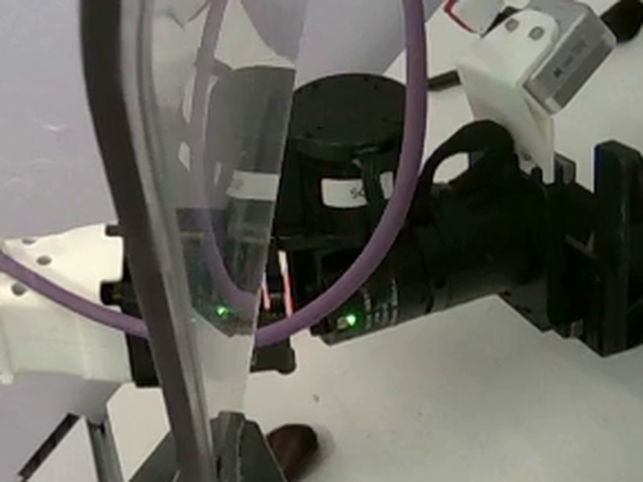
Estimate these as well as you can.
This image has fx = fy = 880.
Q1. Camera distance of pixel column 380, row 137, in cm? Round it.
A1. 35

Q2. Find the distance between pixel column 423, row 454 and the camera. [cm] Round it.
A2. 54

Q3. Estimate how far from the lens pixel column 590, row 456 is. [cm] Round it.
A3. 46

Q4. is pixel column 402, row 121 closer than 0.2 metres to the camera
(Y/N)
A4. N

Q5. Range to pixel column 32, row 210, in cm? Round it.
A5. 80

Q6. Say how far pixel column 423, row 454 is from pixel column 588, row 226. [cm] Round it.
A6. 20

